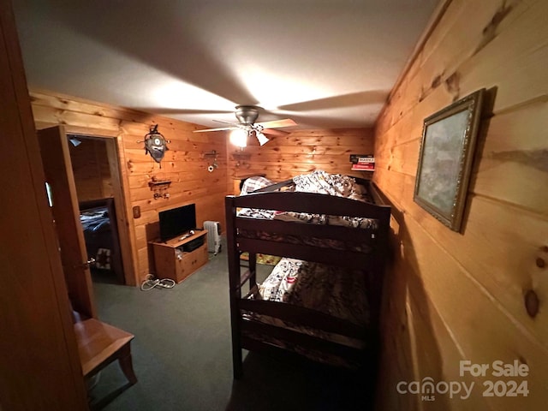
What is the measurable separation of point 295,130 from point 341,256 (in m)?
3.38

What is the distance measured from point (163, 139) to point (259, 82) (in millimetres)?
2151

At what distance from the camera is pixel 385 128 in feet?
7.13

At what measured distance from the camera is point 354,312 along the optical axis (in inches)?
64.3

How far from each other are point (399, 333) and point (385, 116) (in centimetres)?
201

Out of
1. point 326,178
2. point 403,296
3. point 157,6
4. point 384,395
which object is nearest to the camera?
point 157,6

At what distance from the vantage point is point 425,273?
80 cm

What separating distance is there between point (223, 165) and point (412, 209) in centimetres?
419

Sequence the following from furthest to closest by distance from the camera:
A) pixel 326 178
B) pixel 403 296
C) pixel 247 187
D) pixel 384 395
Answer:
1. pixel 247 187
2. pixel 326 178
3. pixel 384 395
4. pixel 403 296

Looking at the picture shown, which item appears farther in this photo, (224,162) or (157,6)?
(224,162)

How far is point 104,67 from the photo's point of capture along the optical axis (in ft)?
4.58

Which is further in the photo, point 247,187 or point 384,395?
point 247,187

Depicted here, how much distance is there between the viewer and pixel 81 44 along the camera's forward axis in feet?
3.65

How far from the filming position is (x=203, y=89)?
178 centimetres

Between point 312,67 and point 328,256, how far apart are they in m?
1.20

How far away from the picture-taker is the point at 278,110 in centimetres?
249

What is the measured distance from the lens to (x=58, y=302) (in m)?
0.69

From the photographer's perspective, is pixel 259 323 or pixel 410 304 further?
pixel 259 323

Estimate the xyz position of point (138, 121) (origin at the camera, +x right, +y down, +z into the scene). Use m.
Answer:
(-1.77, -1.10, 2.74)

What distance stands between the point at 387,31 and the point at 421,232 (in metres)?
0.92

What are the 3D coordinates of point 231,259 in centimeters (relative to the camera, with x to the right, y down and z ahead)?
(-32, 41, 159)

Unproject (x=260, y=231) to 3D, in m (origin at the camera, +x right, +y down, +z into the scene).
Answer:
(-0.09, 0.18, 1.44)

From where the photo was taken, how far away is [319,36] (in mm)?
1001
